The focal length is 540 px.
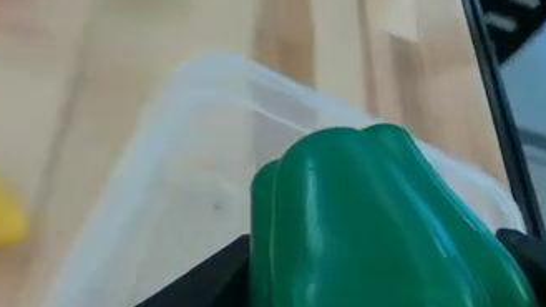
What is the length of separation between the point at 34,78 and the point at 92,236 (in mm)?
88

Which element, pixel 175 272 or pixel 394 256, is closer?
pixel 394 256

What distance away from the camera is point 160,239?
24.7 cm

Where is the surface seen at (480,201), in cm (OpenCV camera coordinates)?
(9.5, 2.2, 23.8)

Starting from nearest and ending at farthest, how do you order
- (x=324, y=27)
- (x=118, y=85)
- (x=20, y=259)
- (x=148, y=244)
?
(x=20, y=259)
(x=148, y=244)
(x=118, y=85)
(x=324, y=27)

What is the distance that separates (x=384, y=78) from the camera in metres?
0.360

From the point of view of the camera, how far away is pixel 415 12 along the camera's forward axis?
41.5 centimetres

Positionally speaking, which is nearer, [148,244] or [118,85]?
[148,244]

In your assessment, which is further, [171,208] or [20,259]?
[171,208]

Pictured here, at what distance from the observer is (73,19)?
29.7cm

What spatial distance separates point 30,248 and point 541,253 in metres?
0.201

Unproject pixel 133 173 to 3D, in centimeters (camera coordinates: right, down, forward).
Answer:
(-6.2, 0.9, 25.1)

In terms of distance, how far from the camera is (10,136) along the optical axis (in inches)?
9.85

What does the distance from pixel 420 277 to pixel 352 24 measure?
0.328m

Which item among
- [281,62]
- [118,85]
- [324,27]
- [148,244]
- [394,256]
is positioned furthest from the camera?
[324,27]

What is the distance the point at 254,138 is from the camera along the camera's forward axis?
0.292 metres

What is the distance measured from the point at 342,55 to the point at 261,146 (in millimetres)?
105

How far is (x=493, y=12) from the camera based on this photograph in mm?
650

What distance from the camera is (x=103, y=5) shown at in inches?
12.17

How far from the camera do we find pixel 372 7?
1.305 feet

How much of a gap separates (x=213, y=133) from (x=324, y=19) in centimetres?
13.5

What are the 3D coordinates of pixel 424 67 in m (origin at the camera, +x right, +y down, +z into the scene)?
(0.110, -0.062, 0.381)

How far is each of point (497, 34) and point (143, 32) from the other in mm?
522
